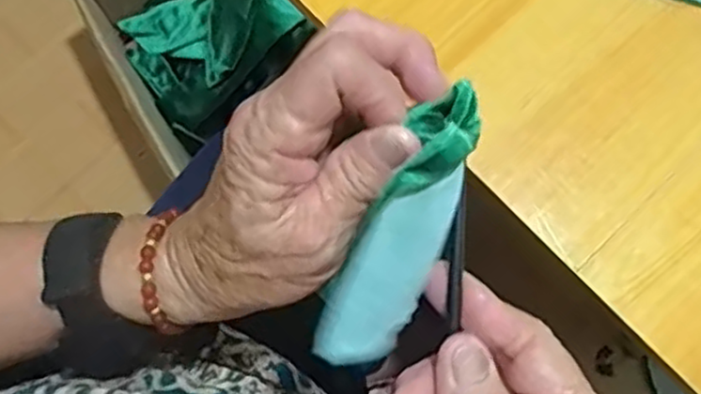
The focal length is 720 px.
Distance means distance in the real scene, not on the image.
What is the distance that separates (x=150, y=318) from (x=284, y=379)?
0.147 m

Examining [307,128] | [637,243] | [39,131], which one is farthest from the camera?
[39,131]

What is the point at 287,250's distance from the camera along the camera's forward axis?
267 millimetres

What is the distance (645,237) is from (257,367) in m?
0.230

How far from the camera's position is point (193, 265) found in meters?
0.286

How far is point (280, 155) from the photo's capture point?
10.31 inches

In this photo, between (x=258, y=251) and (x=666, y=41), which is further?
(x=666, y=41)

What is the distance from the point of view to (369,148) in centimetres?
27.1

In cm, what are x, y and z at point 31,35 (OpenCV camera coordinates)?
(-43.4, -22.0, 97.2)

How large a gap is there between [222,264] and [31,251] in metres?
0.093

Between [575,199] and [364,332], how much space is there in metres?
0.178

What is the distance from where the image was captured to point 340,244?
0.887 feet

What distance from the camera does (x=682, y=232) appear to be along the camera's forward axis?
0.389m

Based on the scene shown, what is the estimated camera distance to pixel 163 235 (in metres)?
0.303

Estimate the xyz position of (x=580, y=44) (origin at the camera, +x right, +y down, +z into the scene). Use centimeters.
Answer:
(13.4, -8.9, 41.6)

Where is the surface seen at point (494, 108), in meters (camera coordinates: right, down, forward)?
(0.081, -0.050, 0.403)

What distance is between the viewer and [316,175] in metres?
0.276

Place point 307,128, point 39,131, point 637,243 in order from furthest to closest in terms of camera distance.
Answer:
1. point 39,131
2. point 637,243
3. point 307,128

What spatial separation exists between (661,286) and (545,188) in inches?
3.14

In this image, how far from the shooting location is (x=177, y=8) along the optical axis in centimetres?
80.2

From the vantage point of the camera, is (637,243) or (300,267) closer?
(300,267)

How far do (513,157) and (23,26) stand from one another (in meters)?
0.826

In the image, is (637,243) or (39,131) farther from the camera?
(39,131)
